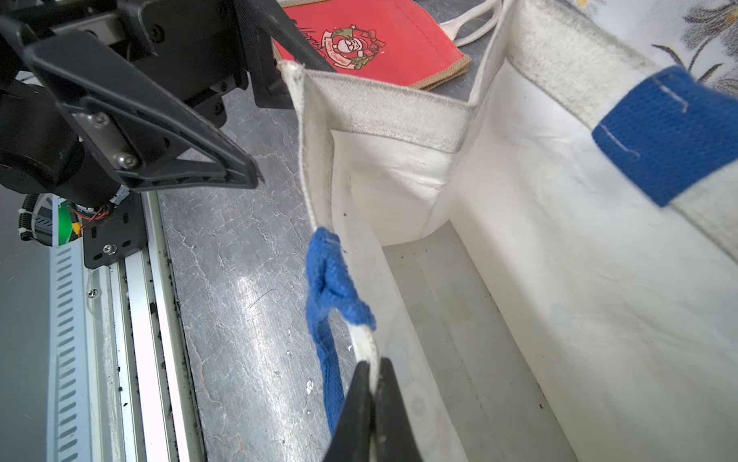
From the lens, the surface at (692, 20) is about 356 millimetres away.
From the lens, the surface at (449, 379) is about 278 millimetres away.
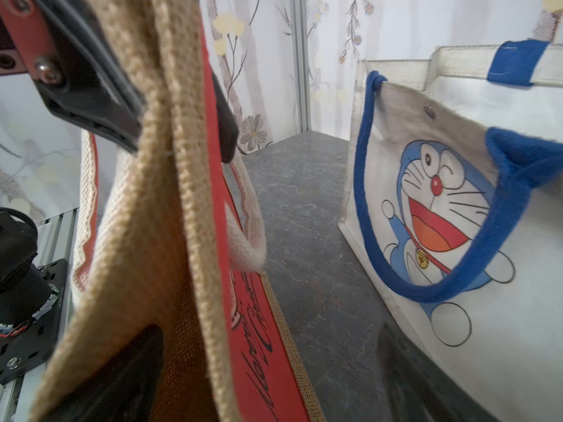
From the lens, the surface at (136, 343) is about 67 millimetres away.
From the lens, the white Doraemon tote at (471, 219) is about 194 millimetres away.
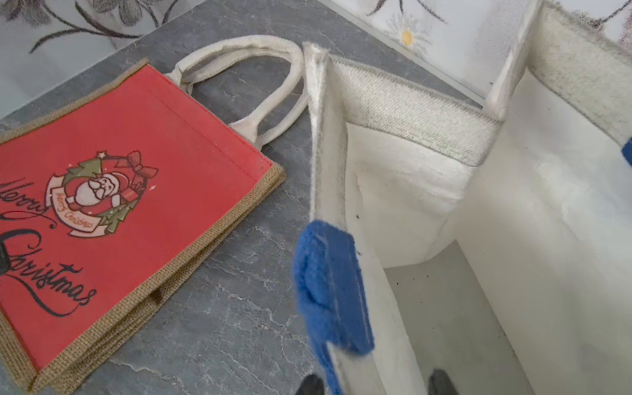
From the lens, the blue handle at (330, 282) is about 96 millimetres away.
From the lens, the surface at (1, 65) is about 512 millimetres away.
